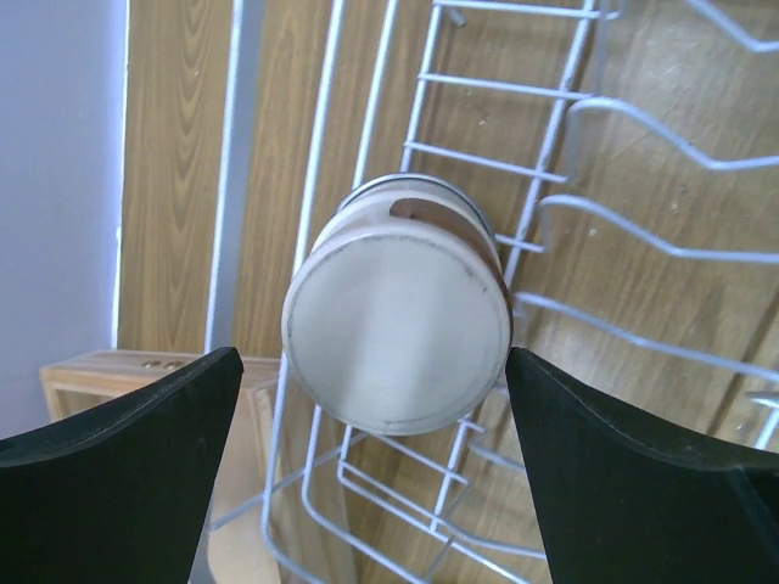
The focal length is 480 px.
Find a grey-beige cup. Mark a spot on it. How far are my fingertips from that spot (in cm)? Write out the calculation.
Where the fingertips would meet: at (372, 358), depth ~ 14.9 cm
Grey-beige cup: at (396, 326), depth ~ 13.0 cm
Ahead = object depth - fingertip depth = 13.0 - 14.9 = -1.9 cm
Right of the fingertips ~ 0.7 cm
Down from the fingertips ~ -1.1 cm
Distance = sqrt(ahead**2 + right**2 + down**2) = sqrt((-1.9)**2 + 0.7**2 + (-1.1)**2) = 2.3 cm
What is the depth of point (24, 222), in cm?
32.0
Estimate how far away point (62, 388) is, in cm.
34.5
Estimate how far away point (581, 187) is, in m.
0.210
